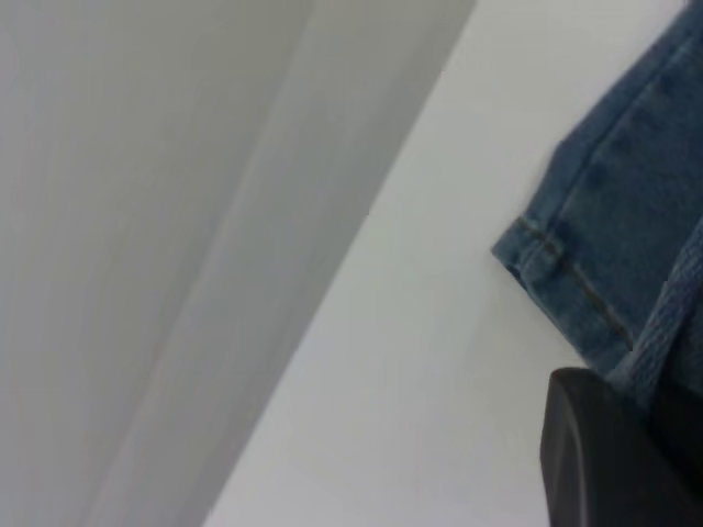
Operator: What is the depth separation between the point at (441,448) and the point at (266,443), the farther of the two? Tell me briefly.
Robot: 57 millimetres.
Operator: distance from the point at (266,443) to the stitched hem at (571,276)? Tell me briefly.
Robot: Straight line: 162 millimetres.
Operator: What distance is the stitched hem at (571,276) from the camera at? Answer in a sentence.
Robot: The camera is 236 millimetres from the stitched hem at (571,276).
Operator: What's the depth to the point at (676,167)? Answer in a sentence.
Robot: Its depth is about 223 millimetres.
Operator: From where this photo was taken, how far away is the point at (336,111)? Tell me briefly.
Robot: Close to 317 millimetres.
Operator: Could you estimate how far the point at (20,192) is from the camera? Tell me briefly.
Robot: Roughly 358 millimetres.
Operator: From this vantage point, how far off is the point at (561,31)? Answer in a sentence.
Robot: The camera is 255 millimetres from the point at (561,31).
